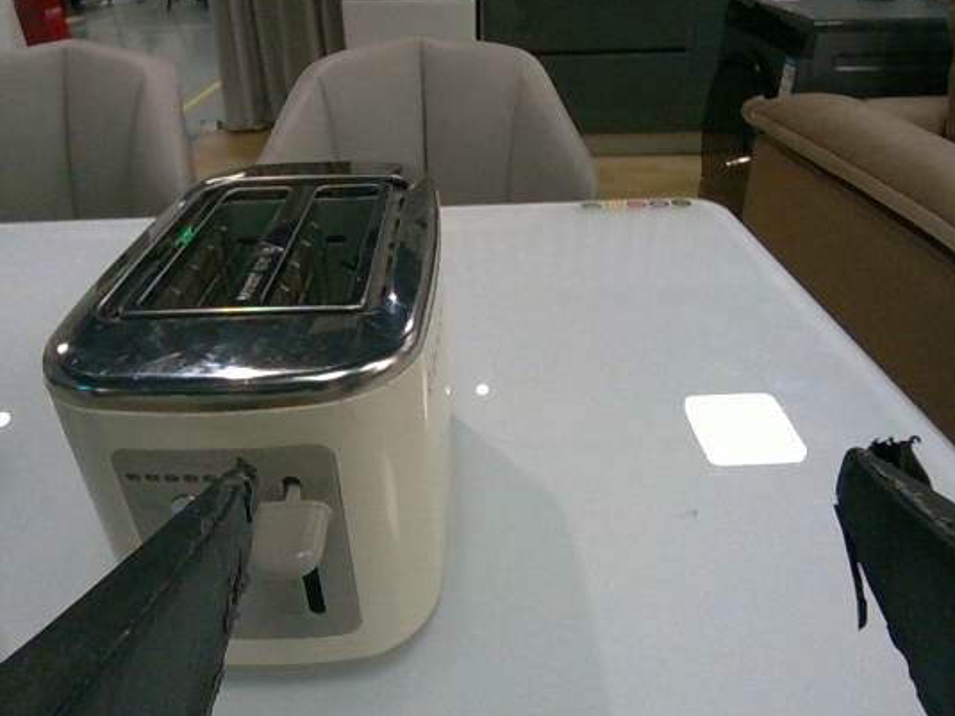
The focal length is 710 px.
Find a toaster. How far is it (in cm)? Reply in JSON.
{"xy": [263, 395], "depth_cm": 24.6}
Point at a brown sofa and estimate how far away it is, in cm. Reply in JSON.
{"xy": [886, 181], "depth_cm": 121.2}
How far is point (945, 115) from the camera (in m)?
1.573
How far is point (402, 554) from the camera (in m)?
0.304
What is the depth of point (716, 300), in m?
0.671
